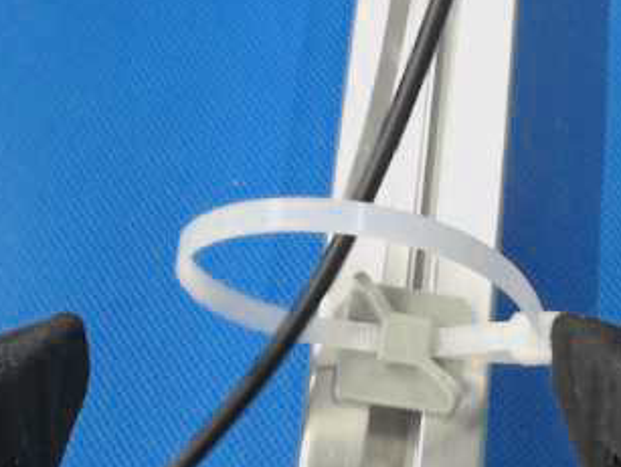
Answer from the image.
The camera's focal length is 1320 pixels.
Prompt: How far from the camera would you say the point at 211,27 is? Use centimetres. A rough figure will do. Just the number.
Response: 27

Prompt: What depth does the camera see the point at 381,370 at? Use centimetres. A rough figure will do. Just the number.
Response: 20

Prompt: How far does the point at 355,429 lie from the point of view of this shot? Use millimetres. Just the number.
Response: 205

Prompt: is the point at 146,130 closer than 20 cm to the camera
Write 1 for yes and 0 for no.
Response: 0

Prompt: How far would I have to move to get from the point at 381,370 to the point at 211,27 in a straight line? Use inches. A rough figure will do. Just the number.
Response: 4

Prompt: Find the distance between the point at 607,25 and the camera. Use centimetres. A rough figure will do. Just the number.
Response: 27

